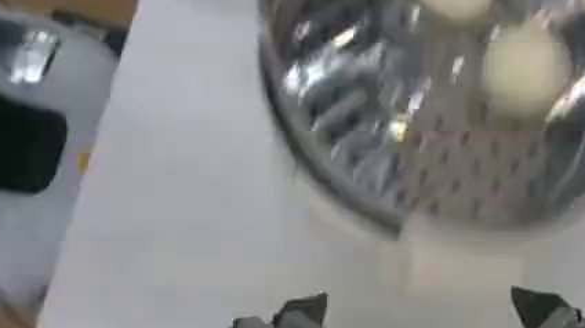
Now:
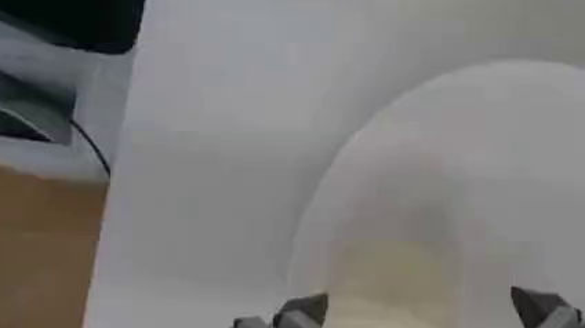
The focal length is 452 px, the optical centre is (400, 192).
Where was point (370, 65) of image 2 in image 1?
out of view
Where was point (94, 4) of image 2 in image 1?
[12, 153]
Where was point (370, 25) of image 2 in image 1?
[224, 304]
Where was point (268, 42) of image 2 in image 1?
[144, 319]
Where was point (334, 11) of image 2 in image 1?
[198, 293]
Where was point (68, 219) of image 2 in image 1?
out of view
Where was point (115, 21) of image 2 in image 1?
[32, 166]
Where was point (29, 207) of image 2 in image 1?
out of view
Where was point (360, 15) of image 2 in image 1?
[218, 296]
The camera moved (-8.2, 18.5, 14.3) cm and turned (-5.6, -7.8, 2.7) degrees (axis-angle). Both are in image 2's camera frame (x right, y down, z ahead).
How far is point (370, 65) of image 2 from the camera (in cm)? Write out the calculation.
Same point in image 1: out of view, so can't triangulate
Estimated depth ≈ 30.8 cm
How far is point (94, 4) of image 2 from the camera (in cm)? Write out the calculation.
Same point in image 1: (12, 153)
Lens distortion: too large to triangulate
Estimated depth ≈ 72.6 cm
